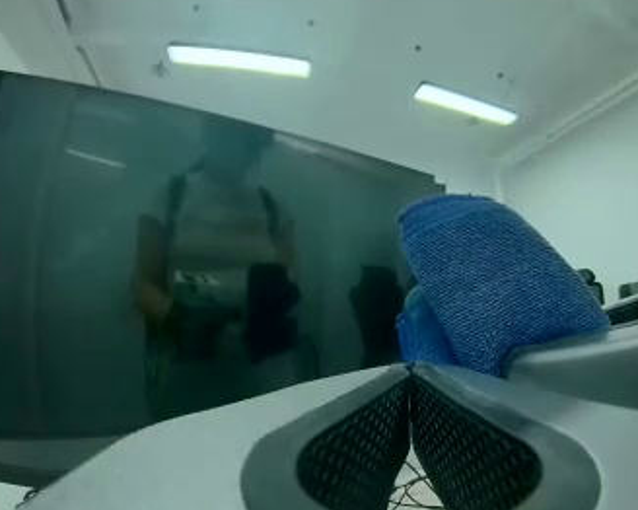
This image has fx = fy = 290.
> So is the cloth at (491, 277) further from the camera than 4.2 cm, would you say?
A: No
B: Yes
B
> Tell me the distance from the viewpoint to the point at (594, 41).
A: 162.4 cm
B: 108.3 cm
A
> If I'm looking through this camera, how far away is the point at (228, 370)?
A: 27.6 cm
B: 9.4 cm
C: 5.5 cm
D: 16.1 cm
A
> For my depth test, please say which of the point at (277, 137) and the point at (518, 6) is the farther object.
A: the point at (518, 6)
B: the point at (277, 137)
A
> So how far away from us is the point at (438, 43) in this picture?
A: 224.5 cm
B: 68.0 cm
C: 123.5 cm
A
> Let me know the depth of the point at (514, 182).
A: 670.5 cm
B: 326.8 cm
B
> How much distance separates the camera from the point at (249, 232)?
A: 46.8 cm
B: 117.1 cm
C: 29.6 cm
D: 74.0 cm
C
